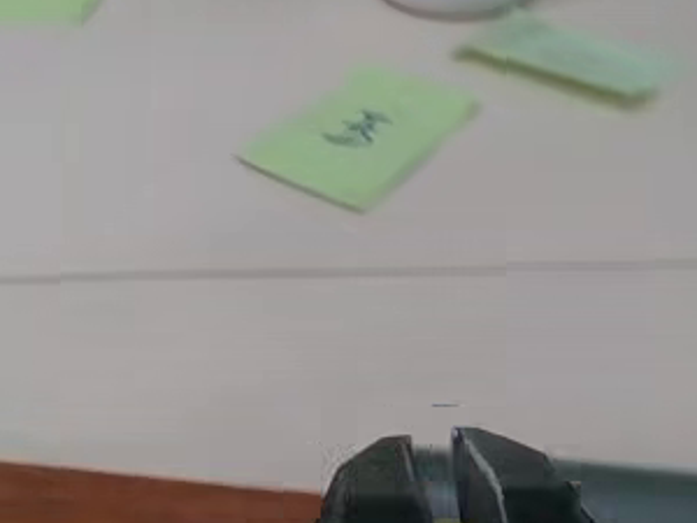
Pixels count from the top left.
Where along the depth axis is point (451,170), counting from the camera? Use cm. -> About 30.3 cm from the camera.
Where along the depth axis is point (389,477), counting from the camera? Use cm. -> About 8.1 cm from the camera.
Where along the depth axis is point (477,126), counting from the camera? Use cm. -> About 32.4 cm from the camera.
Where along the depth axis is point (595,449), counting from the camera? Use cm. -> About 21.0 cm from the camera.
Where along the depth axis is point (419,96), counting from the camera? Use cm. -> About 34.1 cm from the camera.
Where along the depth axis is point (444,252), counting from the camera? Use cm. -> About 27.0 cm from the camera.
